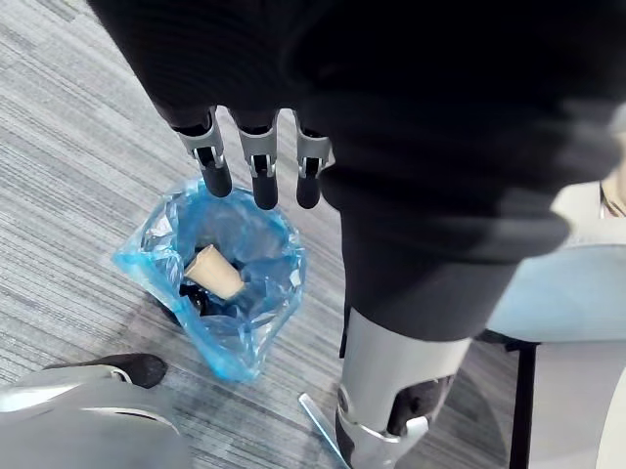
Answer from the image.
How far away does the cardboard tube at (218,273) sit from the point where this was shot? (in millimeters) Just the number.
515

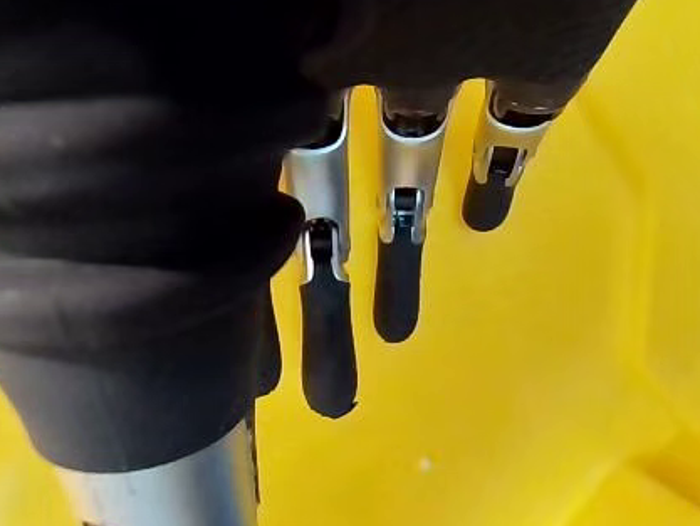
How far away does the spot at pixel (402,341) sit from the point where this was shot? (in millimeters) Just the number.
155

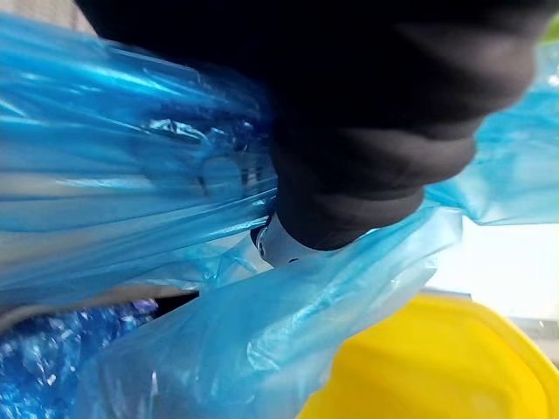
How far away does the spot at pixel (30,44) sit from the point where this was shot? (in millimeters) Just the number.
143

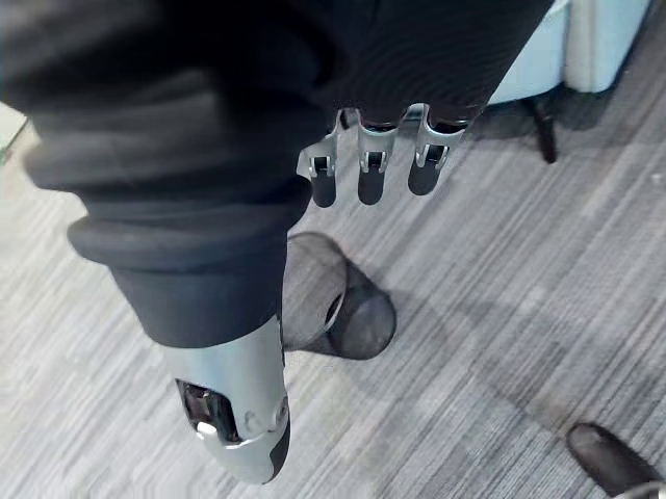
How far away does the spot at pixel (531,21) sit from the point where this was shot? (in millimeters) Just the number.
61

